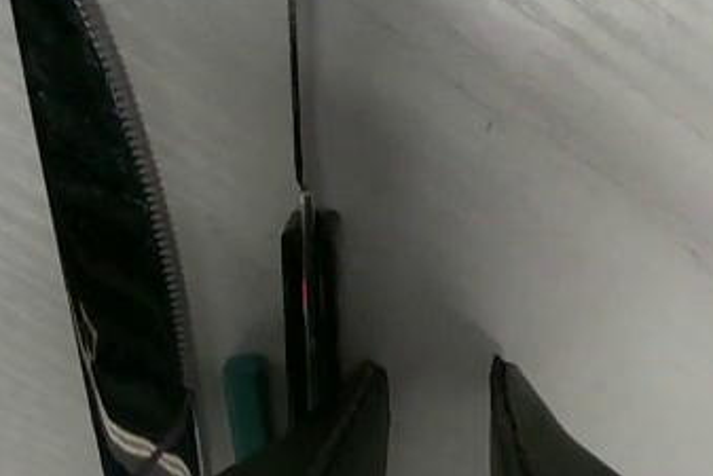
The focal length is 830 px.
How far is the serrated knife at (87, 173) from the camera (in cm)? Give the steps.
Actual size ≈ 1.6 cm
Edge pixels: (46, 182), (152, 161)
Size in pixels = √((152 - 46)² + (182 - 161)²) = 108 px
Depth = focal length · actual size / size in pixels = 830 · 1.6 / 108 = 12.3 cm
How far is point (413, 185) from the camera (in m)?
0.137
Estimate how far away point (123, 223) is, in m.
0.131
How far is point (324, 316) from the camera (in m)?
0.142
